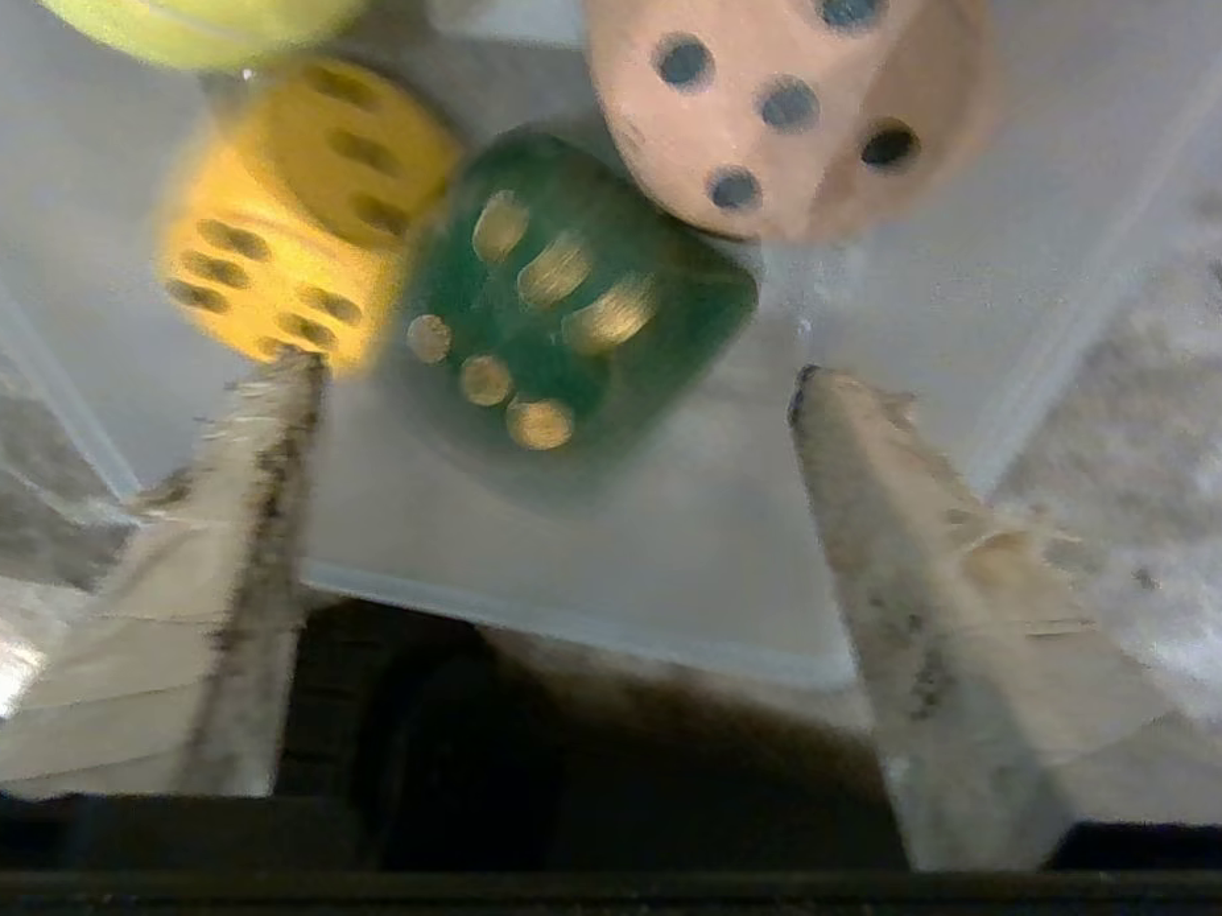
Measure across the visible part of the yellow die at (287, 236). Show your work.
True size ≈ 6.4 cm
Opposite edges: (235, 350), (366, 67)
Apparent size = √((366 − 235)² + (350 − 67)²) = 312 px
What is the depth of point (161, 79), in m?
0.205
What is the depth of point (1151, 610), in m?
0.262
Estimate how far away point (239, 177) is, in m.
0.150
